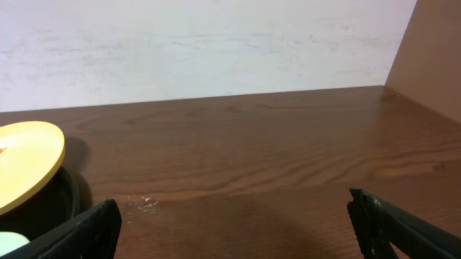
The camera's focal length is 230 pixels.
The yellow plate at [26, 162] is to the right of the end effector, true? (yes/no) No.
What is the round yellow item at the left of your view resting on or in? The round yellow item is resting in a black holder.
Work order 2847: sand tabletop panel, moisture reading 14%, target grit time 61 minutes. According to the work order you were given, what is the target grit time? The target grit time is 61 minutes.
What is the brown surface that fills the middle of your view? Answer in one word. Table
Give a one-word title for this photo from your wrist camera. Tabletop
